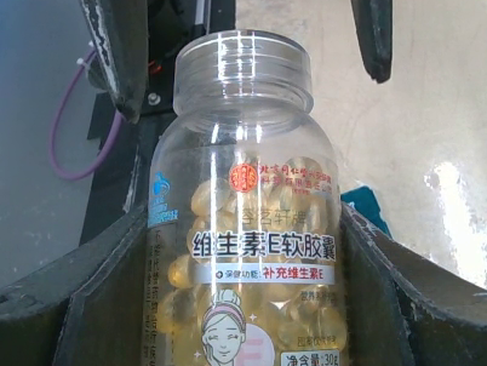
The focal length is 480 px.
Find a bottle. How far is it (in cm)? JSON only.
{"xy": [246, 353], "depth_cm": 9.4}
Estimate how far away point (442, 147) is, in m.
0.40
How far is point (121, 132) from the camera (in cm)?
51.3
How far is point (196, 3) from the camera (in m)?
0.60
